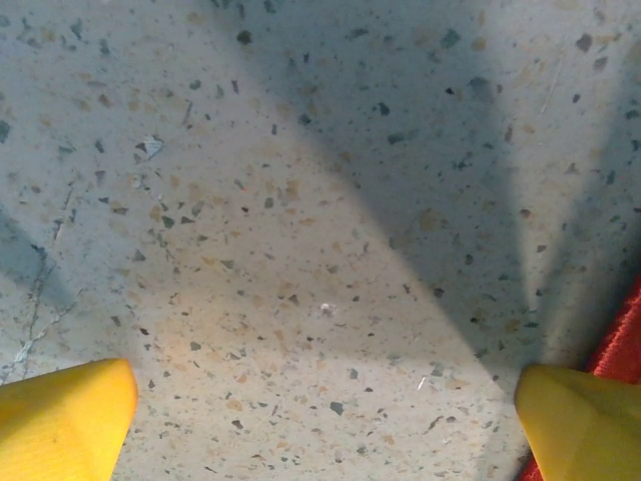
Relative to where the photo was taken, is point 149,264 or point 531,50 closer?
point 531,50

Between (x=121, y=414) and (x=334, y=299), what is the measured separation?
0.055m

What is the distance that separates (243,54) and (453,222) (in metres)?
0.051

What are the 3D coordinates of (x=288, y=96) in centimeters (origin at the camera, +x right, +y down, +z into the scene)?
(-0.6, -2.6, 7.2)

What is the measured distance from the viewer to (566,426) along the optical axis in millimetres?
76

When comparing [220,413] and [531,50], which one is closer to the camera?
[531,50]

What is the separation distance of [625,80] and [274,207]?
66mm

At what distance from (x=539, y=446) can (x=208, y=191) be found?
90mm

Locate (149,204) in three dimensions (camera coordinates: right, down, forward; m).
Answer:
(-0.036, -0.007, 0.082)

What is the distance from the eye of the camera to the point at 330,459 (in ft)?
0.349

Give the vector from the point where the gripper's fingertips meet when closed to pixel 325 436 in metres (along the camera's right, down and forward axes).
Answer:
(0.000, 0.018, 0.010)

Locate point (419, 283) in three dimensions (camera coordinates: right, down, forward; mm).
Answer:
(21, 9, 83)

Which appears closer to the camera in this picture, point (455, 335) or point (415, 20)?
point (415, 20)

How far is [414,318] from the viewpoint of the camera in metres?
0.087

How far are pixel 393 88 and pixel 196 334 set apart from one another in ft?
0.231

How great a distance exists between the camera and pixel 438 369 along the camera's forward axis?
0.300 ft

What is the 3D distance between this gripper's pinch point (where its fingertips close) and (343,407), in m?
0.011

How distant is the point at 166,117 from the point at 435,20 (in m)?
0.052

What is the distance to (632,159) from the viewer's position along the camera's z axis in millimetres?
70

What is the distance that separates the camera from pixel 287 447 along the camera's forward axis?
10.6 centimetres

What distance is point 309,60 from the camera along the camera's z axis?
0.226 feet

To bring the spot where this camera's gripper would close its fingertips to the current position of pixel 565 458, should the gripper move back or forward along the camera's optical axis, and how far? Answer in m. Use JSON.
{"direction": "back", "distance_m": 0.017}

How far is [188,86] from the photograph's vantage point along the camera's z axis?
0.238 ft

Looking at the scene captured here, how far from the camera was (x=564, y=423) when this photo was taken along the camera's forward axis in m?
0.077

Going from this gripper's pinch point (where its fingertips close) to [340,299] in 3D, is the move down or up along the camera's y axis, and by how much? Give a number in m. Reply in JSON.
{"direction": "up", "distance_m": 0.021}
